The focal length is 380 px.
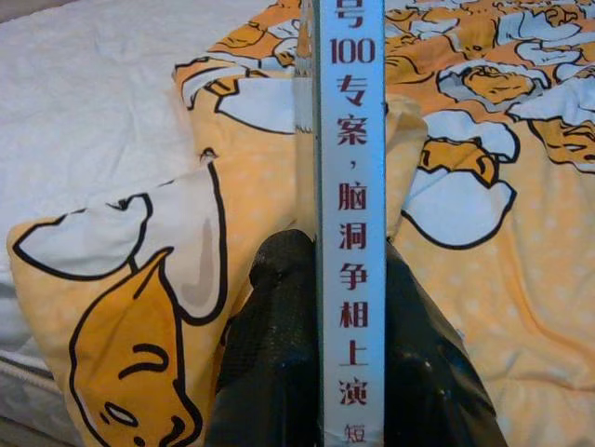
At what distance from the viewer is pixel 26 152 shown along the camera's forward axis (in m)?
0.52

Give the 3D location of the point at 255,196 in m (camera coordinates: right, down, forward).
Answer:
(-0.040, -0.024, 0.329)

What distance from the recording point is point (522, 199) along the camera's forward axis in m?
0.37

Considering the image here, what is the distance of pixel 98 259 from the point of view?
0.32 m

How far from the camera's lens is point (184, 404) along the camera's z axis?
26.1 centimetres

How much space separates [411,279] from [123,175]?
0.46 meters

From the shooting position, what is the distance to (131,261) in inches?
12.55

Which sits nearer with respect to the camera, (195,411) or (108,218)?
(195,411)

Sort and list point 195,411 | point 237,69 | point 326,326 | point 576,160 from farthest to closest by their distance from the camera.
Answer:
point 237,69 > point 576,160 > point 195,411 > point 326,326

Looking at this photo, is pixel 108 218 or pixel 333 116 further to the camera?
pixel 108 218

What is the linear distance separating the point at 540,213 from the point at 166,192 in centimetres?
35.4

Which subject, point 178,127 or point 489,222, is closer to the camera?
point 489,222

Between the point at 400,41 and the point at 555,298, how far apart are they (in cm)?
62.7

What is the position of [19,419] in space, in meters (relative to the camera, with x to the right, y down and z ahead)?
(-0.344, 0.238, 0.464)

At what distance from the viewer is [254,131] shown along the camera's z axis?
1.434ft

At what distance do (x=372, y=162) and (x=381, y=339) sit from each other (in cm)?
2.8

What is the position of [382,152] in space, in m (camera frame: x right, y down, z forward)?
(0.013, -0.012, 0.061)

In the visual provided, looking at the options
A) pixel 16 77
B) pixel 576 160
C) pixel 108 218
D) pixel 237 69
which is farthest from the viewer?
pixel 16 77

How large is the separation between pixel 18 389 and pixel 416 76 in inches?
26.27

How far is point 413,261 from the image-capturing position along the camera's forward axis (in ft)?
1.06

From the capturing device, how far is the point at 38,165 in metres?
0.49

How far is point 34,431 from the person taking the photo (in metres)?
0.47

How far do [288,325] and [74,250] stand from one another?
0.33m
